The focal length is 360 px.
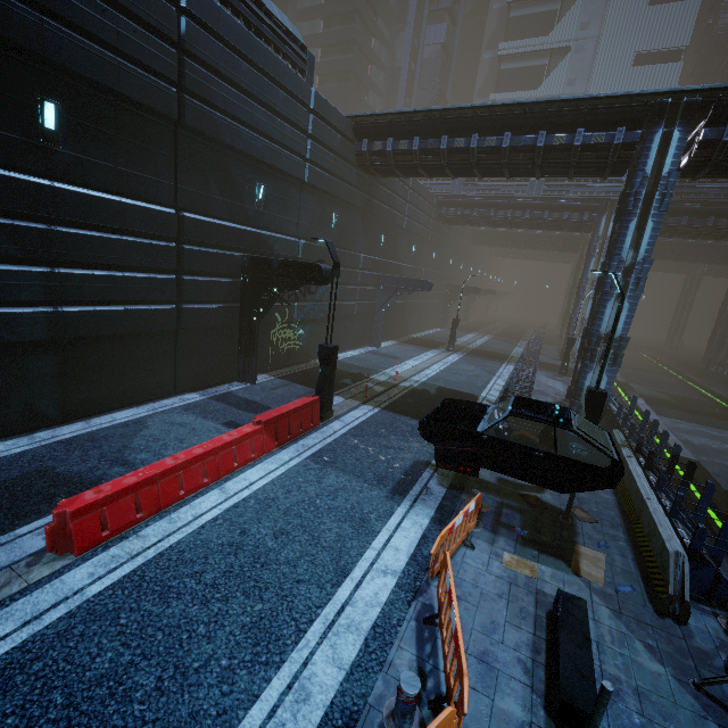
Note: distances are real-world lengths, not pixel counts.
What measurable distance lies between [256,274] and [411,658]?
11959 millimetres

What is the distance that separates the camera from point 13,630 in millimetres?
4504

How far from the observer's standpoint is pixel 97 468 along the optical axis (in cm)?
793

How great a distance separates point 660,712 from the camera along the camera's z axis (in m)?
4.52

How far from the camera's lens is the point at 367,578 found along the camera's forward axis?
5.96 m

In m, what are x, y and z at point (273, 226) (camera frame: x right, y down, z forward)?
(-3.70, -5.61, 14.89)

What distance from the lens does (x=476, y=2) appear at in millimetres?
61469

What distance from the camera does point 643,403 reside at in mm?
20906

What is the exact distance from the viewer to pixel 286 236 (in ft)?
52.4

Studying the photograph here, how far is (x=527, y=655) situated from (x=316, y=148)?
1780cm

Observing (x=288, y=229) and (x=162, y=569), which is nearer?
(x=162, y=569)

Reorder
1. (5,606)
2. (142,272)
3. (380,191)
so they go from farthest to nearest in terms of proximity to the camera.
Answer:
(380,191)
(142,272)
(5,606)

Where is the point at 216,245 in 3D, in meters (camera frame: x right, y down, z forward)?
(-5.04, -4.06, 12.45)

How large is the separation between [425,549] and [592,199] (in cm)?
2912

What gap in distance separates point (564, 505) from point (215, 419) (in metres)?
9.77

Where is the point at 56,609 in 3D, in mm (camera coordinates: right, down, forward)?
(-4085, 3254, 4832)

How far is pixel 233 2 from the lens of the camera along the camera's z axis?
11523 mm

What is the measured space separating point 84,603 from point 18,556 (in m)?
1.63

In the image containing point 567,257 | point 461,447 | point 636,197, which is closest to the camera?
point 461,447

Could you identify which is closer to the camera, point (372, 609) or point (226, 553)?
point (372, 609)

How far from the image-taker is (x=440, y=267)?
3722cm

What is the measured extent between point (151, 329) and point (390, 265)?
58.2ft
